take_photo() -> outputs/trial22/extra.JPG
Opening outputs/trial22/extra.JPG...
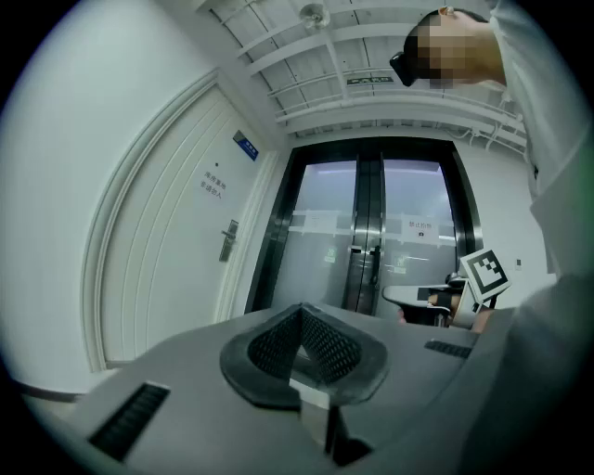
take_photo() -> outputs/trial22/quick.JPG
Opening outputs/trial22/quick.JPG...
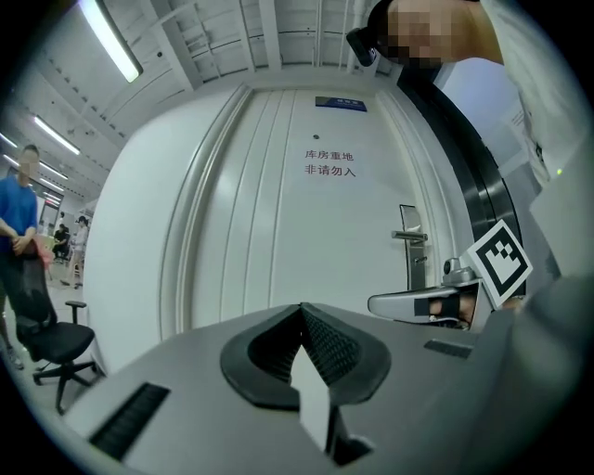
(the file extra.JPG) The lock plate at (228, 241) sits 1.058 m from the camera.
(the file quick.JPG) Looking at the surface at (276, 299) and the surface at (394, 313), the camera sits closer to the surface at (394, 313).
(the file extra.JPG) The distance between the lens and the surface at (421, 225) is 0.904 m.
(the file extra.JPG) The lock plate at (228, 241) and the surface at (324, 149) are 1.485 m apart.
